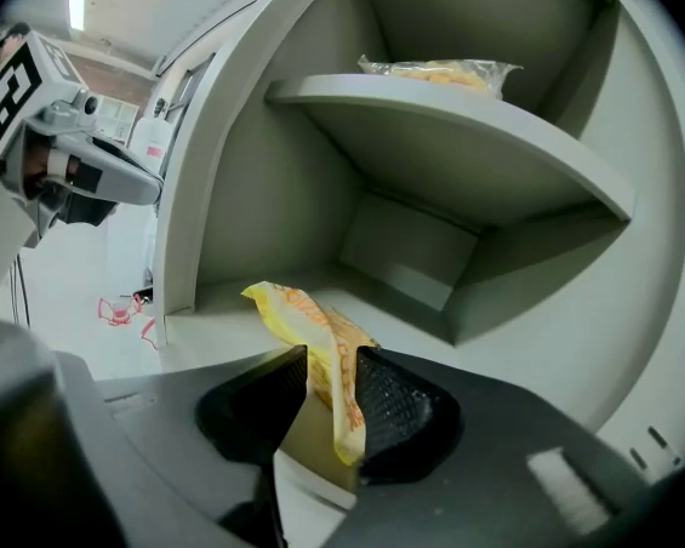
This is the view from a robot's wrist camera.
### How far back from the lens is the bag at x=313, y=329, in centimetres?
Roughly 12.7 centimetres

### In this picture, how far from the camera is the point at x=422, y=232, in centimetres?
Roughly 40.3 centimetres

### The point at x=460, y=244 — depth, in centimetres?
Roughly 37.7 centimetres

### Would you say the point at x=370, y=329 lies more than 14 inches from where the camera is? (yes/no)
No

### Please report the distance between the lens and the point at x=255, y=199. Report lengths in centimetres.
Roughly 16.8 centimetres

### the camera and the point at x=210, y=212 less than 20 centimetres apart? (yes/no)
Yes

